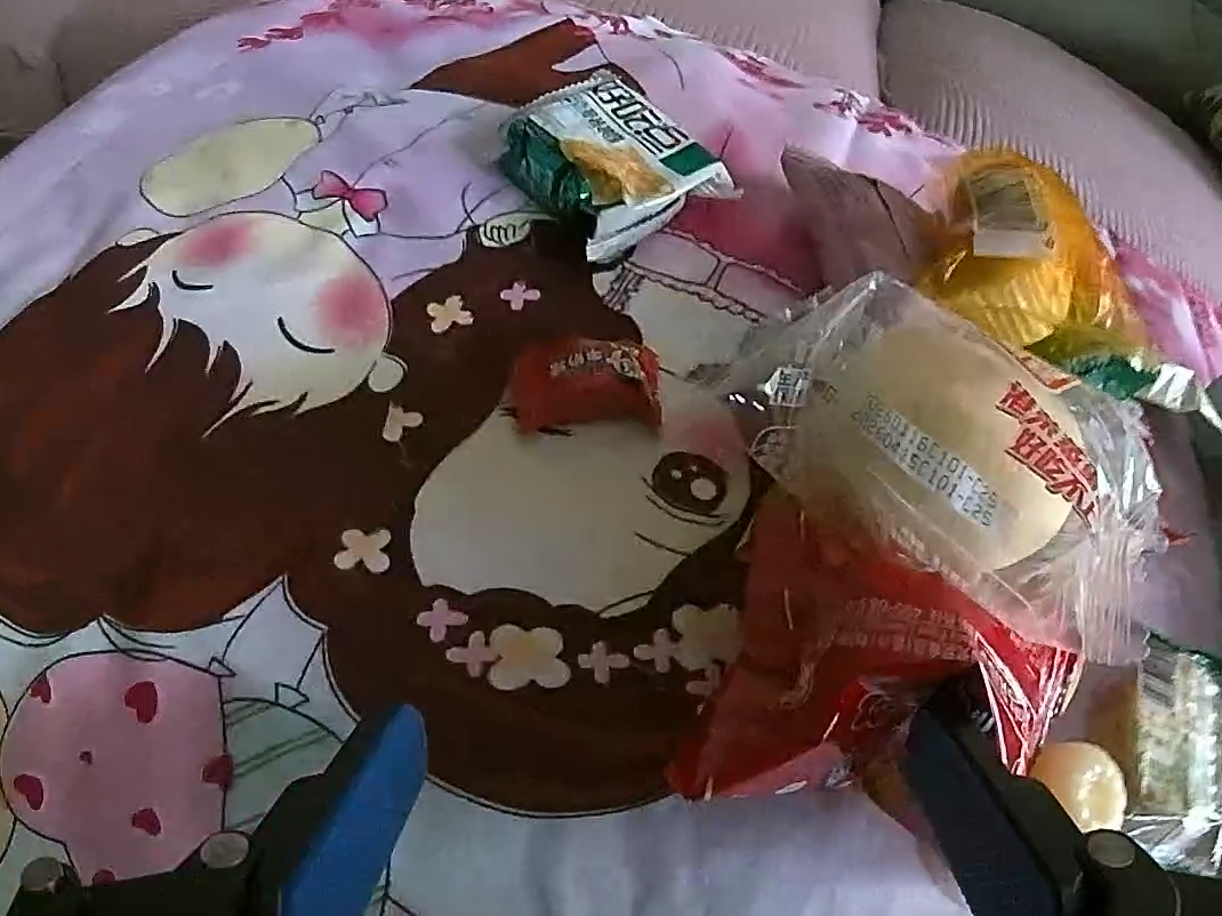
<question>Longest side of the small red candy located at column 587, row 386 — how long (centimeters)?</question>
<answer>4.0 centimeters or so.</answer>
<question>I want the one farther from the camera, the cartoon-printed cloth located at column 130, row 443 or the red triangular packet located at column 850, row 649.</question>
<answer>The cartoon-printed cloth, by depth.</answer>
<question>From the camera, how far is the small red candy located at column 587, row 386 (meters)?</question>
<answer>Somewhere near 0.180 meters.</answer>
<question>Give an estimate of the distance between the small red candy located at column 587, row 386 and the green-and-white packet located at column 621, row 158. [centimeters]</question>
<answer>roughly 8.2 centimeters</answer>
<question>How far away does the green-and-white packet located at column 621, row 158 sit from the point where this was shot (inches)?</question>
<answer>That's 7.9 inches.</answer>
